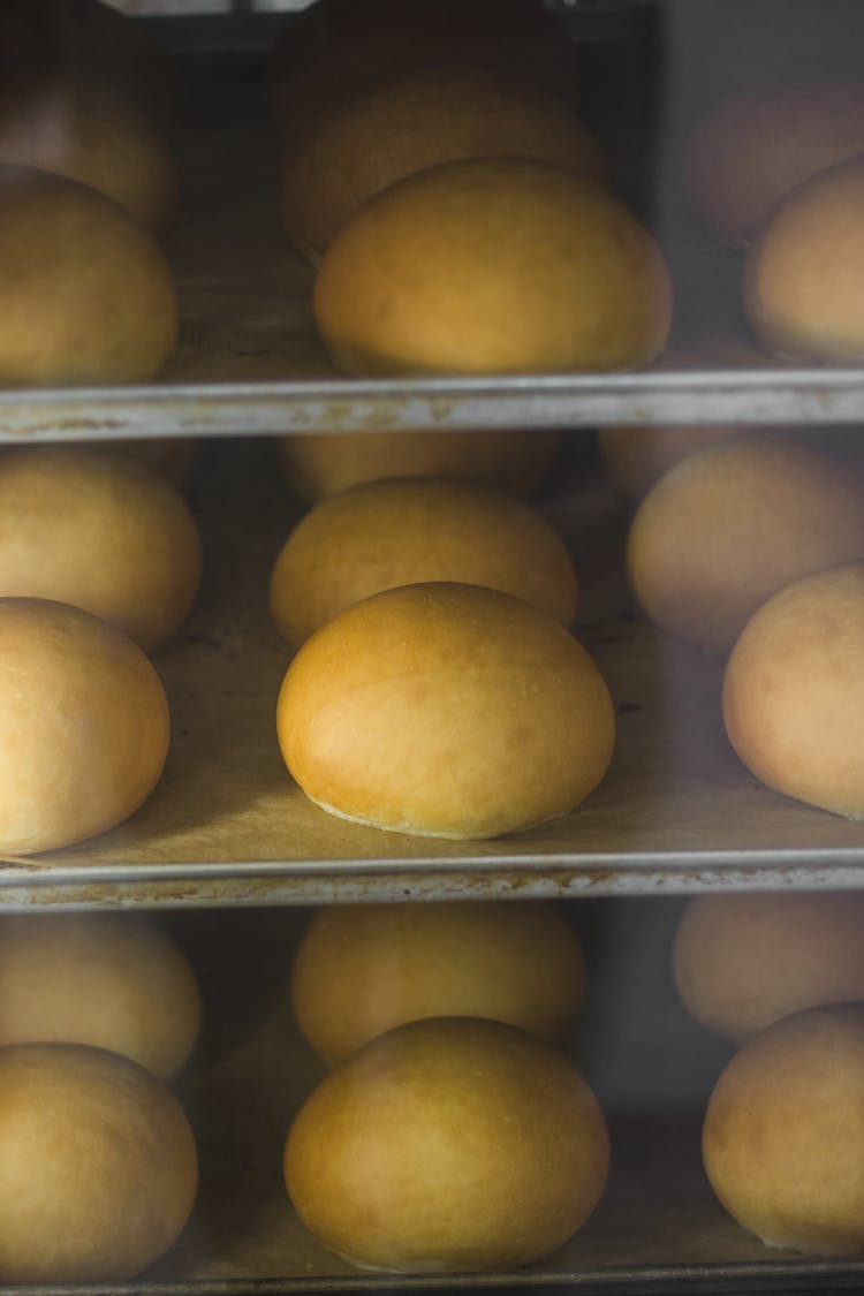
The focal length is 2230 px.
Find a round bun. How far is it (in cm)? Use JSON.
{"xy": [492, 275], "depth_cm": 65.8}
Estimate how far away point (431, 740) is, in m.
0.67
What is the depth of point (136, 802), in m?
0.68
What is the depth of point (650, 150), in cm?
80.1
